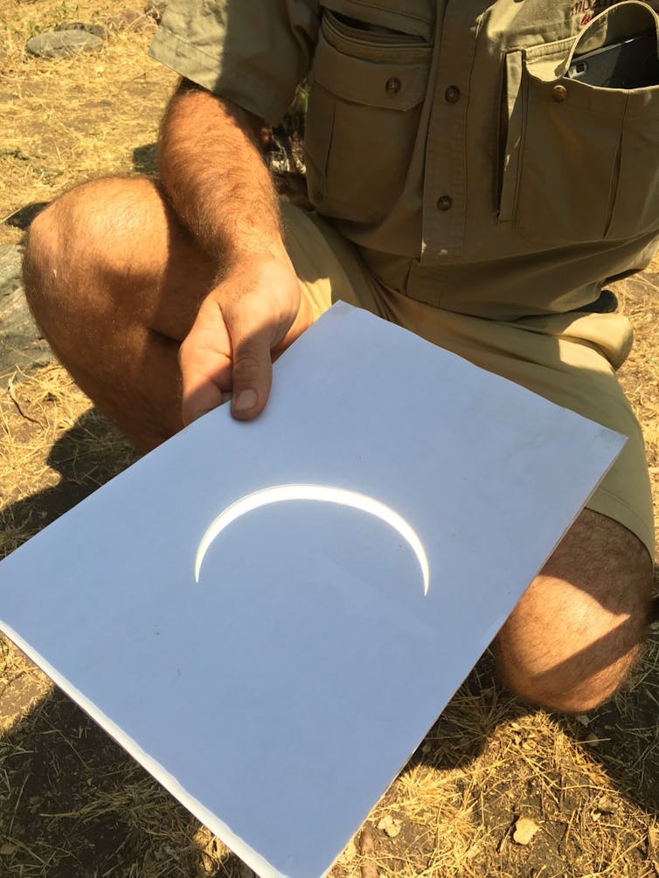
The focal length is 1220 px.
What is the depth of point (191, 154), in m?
1.256
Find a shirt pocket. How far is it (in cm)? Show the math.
Location: (363, 117)
Edges: (350, 218), (371, 29)
Size in the image = sqrt((371 - 350)**2 + (218 - 29)**2) = 190 px
Actual size ~ 19.6 cm
Distance = focal length * actual size / size in the image = 1220 * 19.6 / 190 = 125.9 cm
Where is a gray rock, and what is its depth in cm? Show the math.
Location: (63, 44)
Edges: (25, 45), (102, 41)
Size in the image = sqrt((102 - 25)**2 + (45 - 41)**2) = 77 px
Actual size ~ 16.8 cm
Distance = focal length * actual size / size in the image = 1220 * 16.8 / 77 = 266.2 cm
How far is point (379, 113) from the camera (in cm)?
124.4
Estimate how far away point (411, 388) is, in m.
0.973
